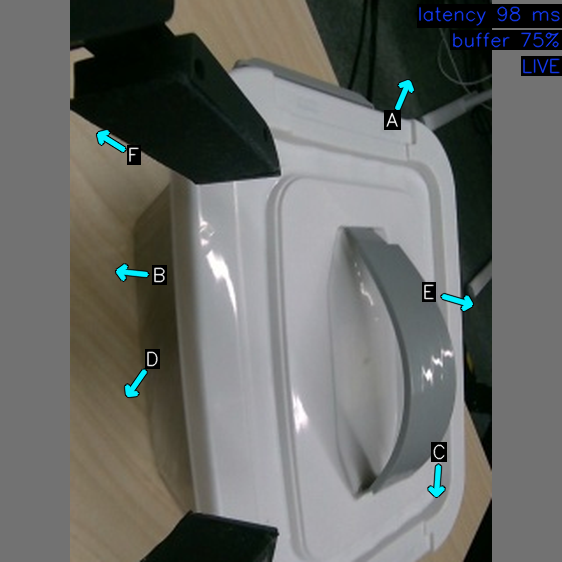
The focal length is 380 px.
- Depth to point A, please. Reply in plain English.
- About 59.8 inches from the camera.
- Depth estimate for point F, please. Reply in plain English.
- It's roughly 9.4 inches from the lens.
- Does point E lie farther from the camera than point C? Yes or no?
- yes
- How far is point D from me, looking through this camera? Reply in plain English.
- Estimated at 9.3 inches.
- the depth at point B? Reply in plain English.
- 9.4 inches.
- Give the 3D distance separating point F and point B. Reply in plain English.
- approx 3.3 inches
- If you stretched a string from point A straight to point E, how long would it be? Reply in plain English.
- Somewhere around 39.1 inches.
